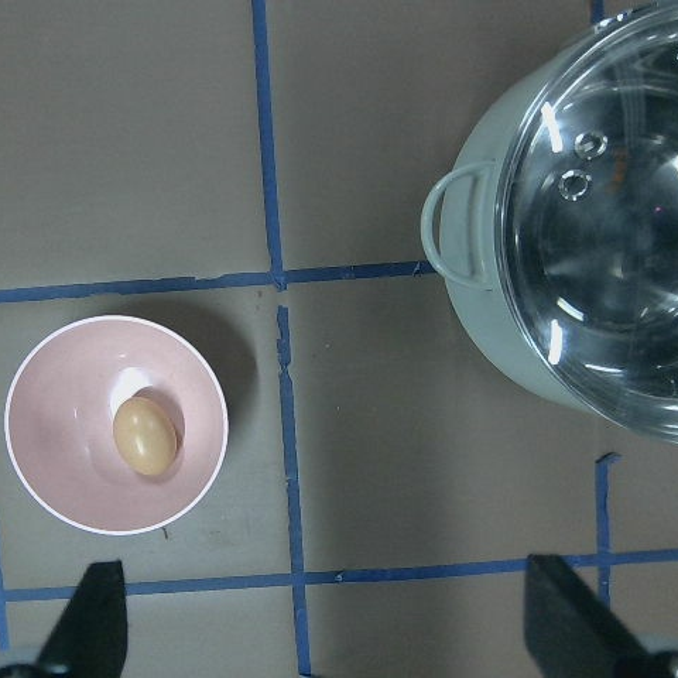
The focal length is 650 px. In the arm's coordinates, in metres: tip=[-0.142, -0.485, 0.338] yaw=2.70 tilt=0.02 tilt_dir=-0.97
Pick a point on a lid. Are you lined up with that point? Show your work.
Lid: at (609, 191)
Going straight down, the gripper lands at: (294, 373)
Error right in the image ≈ 0.208 m
Error up in the image ≈ 0.128 m
Image right, in the arm's axes = (cos(yaw), sin(yaw)) = (cos(2.70), sin(2.70)) = (-0.904, 0.427)
Image up, in the arm's axes = (-sin(yaw), cos(yaw)) = (-0.427, -0.904)
Move = error right * image right + error up * image up = 0.208 * (-0.904, 0.427) + 0.128 * (-0.427, -0.904) = (-0.243, -0.027) m
Target = tip + move = (-0.142, -0.485) + (-0.243, -0.027) = (-0.385, -0.512) m
Length of the move = sqrt((-0.243)^2 + (-0.027)^2) = 0.244 m
Lined up (within 0.02 m)? 0.244 >= 0.02, so no
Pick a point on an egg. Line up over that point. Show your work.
Egg: at (141, 427)
Going straight down, the gripper lands at: (294, 373)
Error right in the image ≈ -0.109 m
Error up in the image ≈ -0.033 m
Image right, in the arm's axes = (cos(yaw), sin(yaw)) = (cos(2.70), sin(2.70)) = (-0.904, 0.427)
Image up, in the arm's axes = (-sin(yaw), cos(yaw)) = (-0.427, -0.904)
Move = error right * image right + error up * image up = -0.109 * (-0.904, 0.427) + (-0.033) * (-0.427, -0.904) = (0.113, -0.017) m
Target = tip + move = (-0.142, -0.485) + (0.113, -0.017) = (-0.029, -0.502) m
Length of the move = sqrt(0.113^2 + (-0.017)^2) = 0.114 m
Lined up already (within 0.02 m)? 0.114 >= 0.02, so no
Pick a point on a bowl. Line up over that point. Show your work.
Bowl: at (100, 360)
Going straight down, the gripper lands at: (294, 373)
Error right in the image ≈ -0.145 m
Error up in the image ≈ 0.012 m
Image right, in the arm's axes = (cos(yaw), sin(yaw)) = (cos(2.70), sin(2.70)) = (-0.904, 0.427)
Image up, in the arm's axes = (-sin(yaw), cos(yaw)) = (-0.427, -0.904)
Move = error right * image right + error up * image up = -0.145 * (-0.904, 0.427) + 0.012 * (-0.427, -0.904) = (0.126, -0.073) m
Target = tip + move = (-0.142, -0.485) + (0.126, -0.073) = (-0.016, -0.558) m
Length of the move = sqrt(0.126^2 + (-0.073)^2) = 0.146 m
Lined up already (within 0.02 m)? 0.146 >= 0.02, so no
